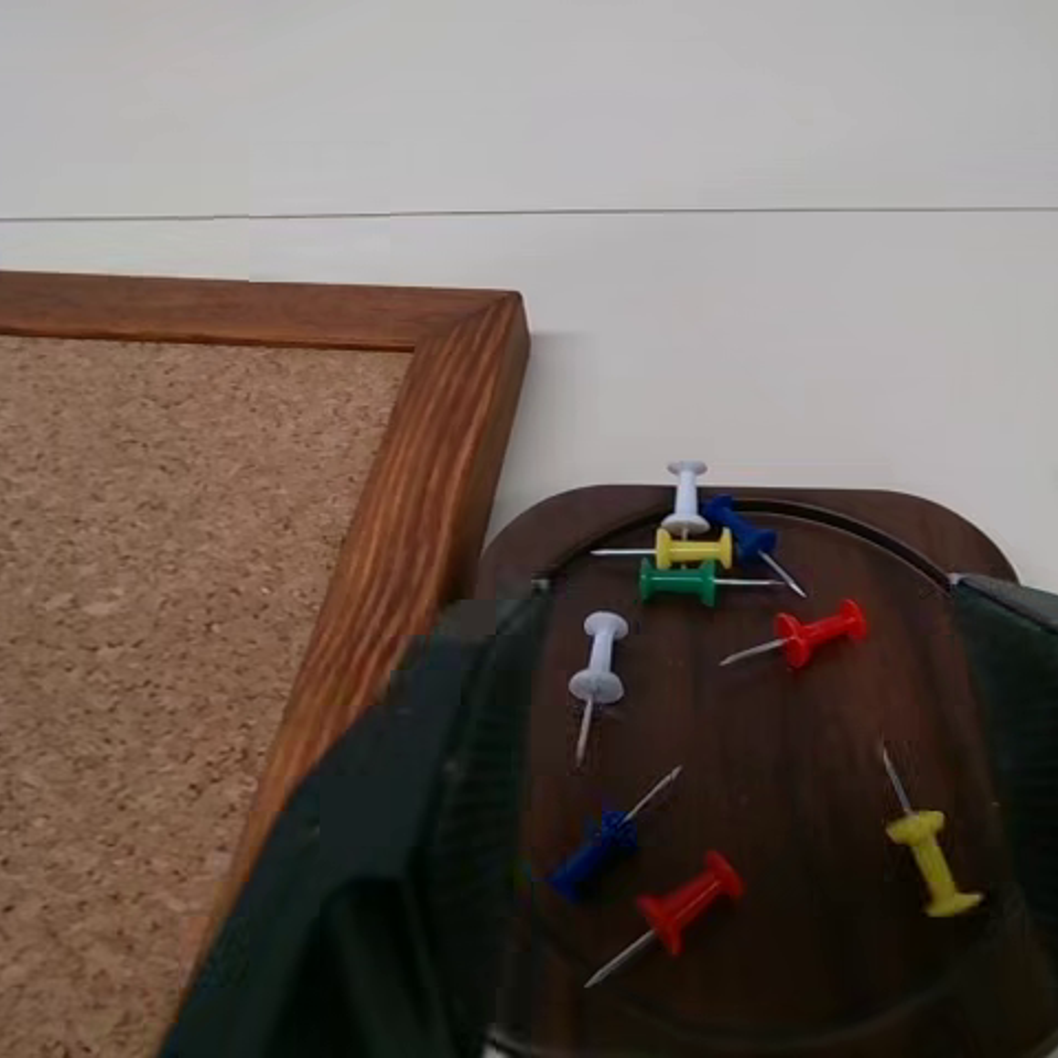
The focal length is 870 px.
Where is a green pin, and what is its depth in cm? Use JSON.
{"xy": [699, 583], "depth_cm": 14.9}
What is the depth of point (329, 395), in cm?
16.8
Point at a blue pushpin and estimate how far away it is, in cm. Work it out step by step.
Location: (611, 843)
Opposite edges: (564, 894), (666, 776)
Size in pixels = √((666 - 564)² + (894 - 776)²) = 156 px
True size ≈ 2.3 cm
Depth = focal length · true size / size in pixels = 870 · 2.3 / 156 = 12.8 cm
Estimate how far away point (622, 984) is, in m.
0.12
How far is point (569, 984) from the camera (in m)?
0.12
